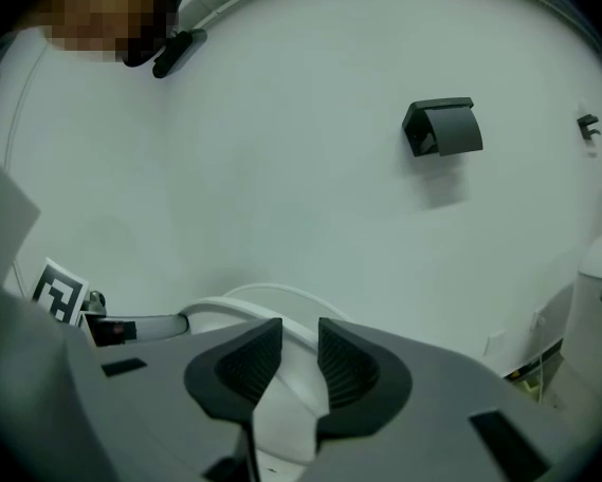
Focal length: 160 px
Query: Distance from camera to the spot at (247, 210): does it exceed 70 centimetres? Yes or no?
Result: No
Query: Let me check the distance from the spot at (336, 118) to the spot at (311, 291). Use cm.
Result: 52.2 centimetres
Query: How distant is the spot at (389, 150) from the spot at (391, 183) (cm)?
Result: 9.1 centimetres
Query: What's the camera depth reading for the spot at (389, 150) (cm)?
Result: 35.7 centimetres
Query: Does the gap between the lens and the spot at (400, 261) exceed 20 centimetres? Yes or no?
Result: Yes
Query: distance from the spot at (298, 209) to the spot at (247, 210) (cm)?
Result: 18.9 centimetres
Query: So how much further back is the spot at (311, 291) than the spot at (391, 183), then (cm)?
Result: 11.2 centimetres
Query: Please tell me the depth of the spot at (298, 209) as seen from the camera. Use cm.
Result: 46.3 centimetres
